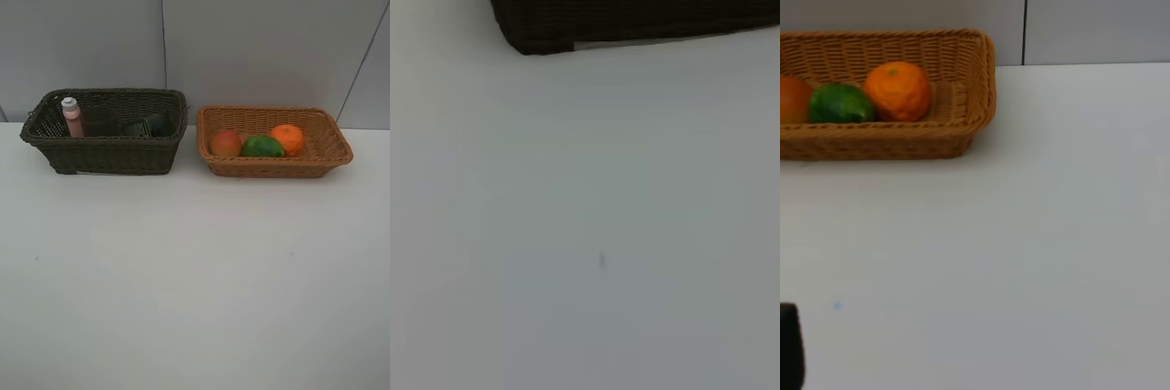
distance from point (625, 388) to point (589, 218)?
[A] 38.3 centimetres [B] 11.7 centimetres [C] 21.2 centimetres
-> [B]
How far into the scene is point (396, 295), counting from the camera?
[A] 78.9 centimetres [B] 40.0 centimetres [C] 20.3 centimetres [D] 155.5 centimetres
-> [B]
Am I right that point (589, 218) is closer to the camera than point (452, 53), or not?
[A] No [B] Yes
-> [B]
